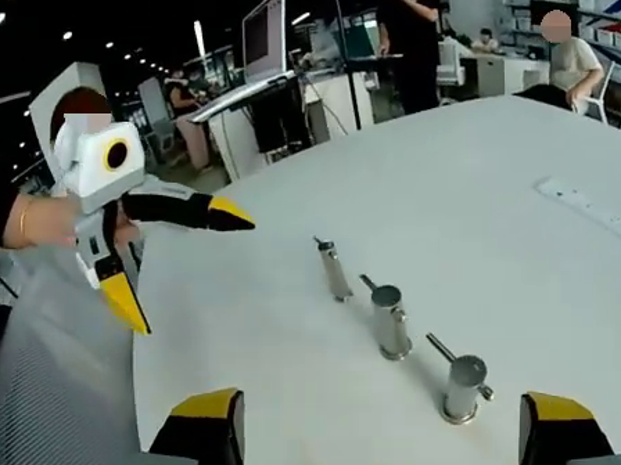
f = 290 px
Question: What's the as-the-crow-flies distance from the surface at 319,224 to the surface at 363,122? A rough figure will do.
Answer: About 78 in.

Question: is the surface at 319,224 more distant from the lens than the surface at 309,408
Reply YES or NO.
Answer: YES

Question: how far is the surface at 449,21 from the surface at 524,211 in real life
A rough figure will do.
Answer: Approximately 196 in.

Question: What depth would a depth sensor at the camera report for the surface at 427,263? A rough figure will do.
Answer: Approximately 11 in.

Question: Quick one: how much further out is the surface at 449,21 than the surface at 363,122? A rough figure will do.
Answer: Around 51 in, I think.

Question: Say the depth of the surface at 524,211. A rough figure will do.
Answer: The camera is 11 in from the surface at 524,211.

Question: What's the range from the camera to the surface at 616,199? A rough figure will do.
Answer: It's 10 in away.

